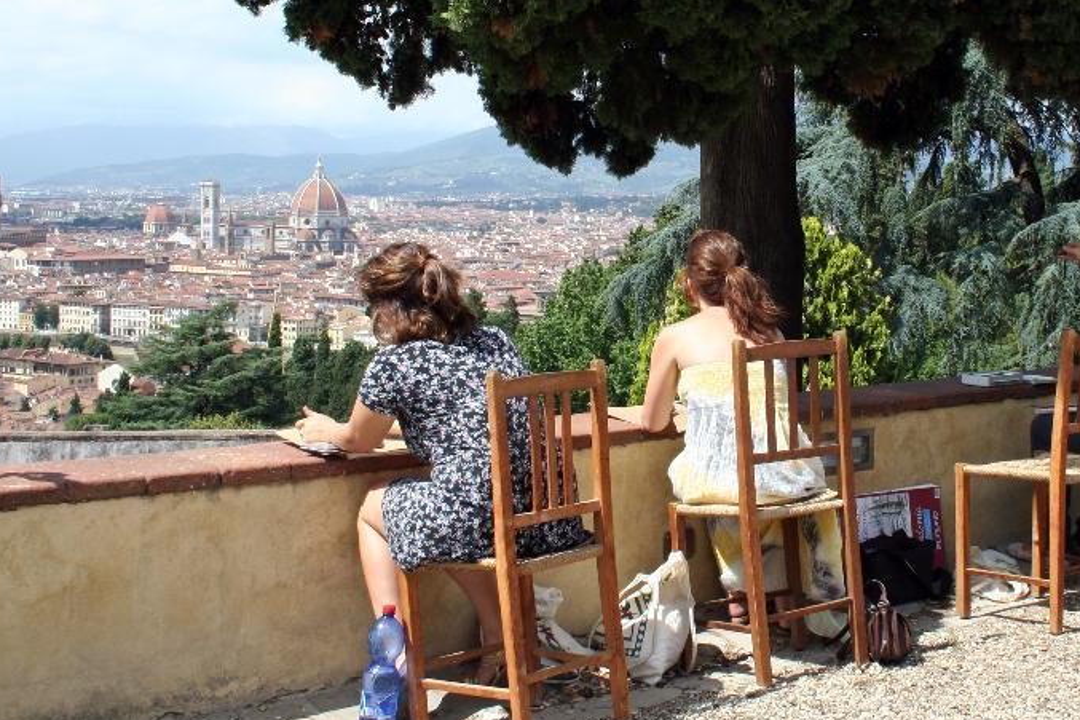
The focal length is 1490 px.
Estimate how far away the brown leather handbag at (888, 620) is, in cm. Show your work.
Opposite edges: (879, 580), (888, 665)
Real size ≈ 23.6 cm
Size in the image = √((888 − 879)² + (665 − 580)²) = 85 px
Distance from the camera = focal length × real size / size in the image = 1490 × 23.6 / 85 = 413.7 cm
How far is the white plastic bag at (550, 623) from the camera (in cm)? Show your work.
Opposite edges: (535, 584), (572, 654)
Real size ≈ 21.3 cm
Size in the image = √((572 − 535)² + (654 − 584)²) = 79 px
Distance from the camera = focal length × real size / size in the image = 1490 × 21.3 / 79 = 401.7 cm
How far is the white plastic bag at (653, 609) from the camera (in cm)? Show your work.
Opposite edges: (672, 551), (689, 670)
Real size ≈ 32.4 cm
Size in the image = √((689 − 672)² + (670 − 551)²) = 120 px
Distance from the camera = focal length × real size / size in the image = 1490 × 32.4 / 120 = 402.3 cm
